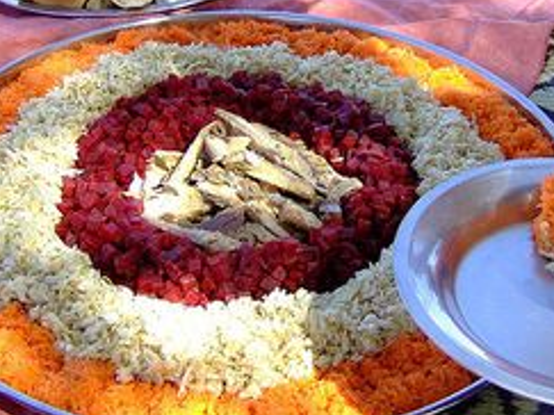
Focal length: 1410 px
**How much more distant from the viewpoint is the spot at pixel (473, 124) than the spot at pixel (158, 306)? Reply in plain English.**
About 0.7 feet further away.

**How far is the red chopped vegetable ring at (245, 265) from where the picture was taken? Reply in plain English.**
About 4.2 feet from the camera.

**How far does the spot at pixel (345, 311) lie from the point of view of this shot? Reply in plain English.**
The depth is 4.0 feet.

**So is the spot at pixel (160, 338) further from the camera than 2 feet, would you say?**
Yes.

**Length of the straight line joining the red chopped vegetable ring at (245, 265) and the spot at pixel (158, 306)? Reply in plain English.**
0.3 feet

